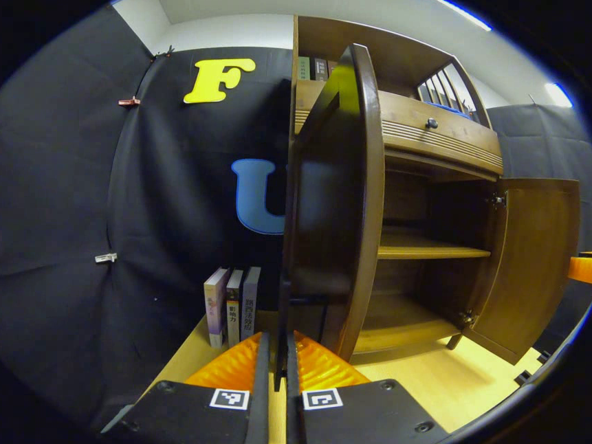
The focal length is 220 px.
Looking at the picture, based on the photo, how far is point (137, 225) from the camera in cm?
68.8

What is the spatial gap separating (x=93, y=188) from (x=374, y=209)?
33.49 inches

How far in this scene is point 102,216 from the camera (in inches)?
22.36

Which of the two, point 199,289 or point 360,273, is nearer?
point 360,273

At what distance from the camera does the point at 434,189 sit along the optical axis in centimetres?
71.7

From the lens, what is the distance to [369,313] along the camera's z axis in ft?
2.136

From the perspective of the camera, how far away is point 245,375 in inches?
3.02

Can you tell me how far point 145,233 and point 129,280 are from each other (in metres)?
0.246

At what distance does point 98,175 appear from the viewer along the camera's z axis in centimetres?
53.1

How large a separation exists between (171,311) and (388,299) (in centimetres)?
90.7

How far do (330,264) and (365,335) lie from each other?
522mm

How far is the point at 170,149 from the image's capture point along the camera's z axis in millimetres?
701

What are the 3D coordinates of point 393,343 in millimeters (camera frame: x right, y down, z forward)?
(274, 368, 467)

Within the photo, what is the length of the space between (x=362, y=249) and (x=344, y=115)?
9.6 cm

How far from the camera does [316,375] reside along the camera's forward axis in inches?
3.04

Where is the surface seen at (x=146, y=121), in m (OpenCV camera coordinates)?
(-0.595, -0.479, 0.652)

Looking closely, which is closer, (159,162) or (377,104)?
(377,104)

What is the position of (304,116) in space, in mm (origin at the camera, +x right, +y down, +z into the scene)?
(20, -217, 357)

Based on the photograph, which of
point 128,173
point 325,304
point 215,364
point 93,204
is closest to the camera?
point 215,364

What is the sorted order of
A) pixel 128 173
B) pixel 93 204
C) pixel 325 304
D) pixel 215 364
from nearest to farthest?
1. pixel 215 364
2. pixel 325 304
3. pixel 93 204
4. pixel 128 173

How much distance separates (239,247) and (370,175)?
0.737 metres

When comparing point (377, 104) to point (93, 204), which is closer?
point (377, 104)

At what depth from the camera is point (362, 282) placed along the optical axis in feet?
0.352
